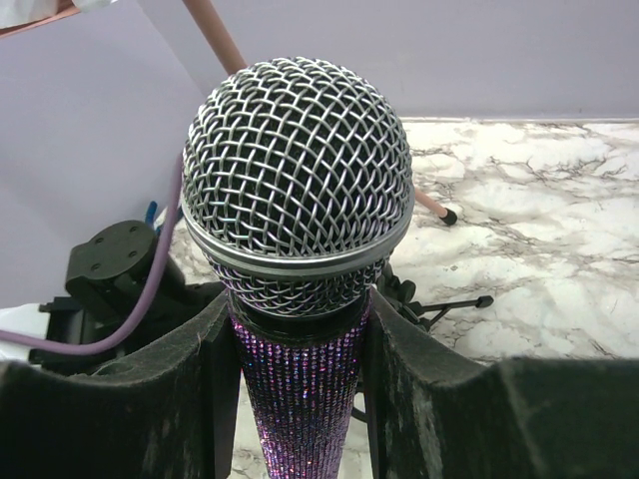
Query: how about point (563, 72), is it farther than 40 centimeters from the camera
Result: Yep.
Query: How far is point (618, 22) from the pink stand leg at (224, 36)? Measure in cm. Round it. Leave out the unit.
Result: 49
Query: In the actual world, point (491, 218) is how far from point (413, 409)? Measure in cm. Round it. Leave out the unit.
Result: 53
